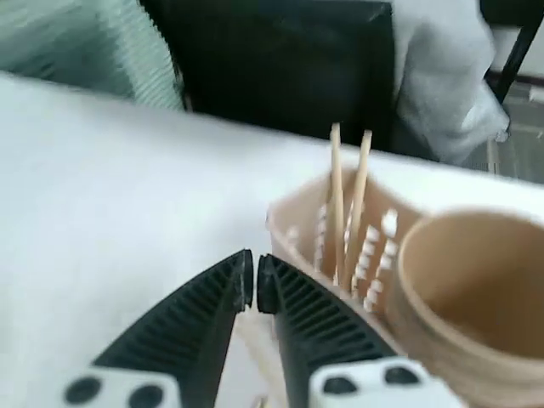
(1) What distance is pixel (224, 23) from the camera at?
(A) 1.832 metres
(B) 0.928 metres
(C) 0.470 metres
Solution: (C)
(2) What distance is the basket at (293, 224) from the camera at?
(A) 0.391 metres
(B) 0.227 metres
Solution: (B)
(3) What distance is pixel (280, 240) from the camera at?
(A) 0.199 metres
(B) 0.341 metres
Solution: (A)
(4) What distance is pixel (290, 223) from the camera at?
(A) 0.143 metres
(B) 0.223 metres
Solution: (B)
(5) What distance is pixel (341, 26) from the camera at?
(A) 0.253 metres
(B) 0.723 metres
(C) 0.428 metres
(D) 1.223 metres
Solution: (C)
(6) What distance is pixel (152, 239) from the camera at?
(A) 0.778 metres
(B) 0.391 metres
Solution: (B)
